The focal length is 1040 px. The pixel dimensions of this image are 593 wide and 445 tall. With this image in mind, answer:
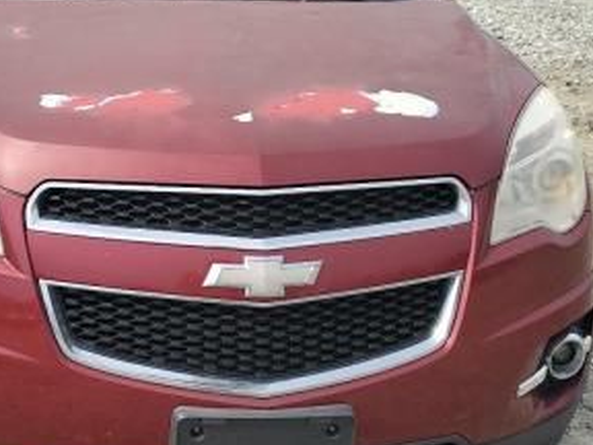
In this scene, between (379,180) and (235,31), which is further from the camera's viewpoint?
(235,31)

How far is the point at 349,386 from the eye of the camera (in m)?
2.22

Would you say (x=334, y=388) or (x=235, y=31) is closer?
(x=334, y=388)

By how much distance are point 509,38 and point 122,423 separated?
792 centimetres

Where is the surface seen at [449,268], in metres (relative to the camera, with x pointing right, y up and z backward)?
(0.32, -0.10, -2.28)

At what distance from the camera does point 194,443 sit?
2.16 metres

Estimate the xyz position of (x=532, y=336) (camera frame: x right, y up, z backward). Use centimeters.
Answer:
(52, -25, -242)

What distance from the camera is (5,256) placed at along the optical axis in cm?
210

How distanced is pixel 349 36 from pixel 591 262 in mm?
876

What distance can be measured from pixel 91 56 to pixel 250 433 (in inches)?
40.2

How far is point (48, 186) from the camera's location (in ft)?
6.93

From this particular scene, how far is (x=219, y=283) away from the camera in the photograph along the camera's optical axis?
210 centimetres

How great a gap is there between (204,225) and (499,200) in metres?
0.68

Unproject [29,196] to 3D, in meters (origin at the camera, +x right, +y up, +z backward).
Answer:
(-0.55, 0.05, -2.11)

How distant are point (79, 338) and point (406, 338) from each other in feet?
2.32

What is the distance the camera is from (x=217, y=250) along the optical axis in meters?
2.10

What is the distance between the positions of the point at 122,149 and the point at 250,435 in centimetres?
65

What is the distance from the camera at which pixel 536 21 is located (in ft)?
33.6

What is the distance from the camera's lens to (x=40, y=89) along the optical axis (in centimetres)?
236

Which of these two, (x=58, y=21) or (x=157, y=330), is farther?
(x=58, y=21)

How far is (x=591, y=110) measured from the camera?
23.0 ft
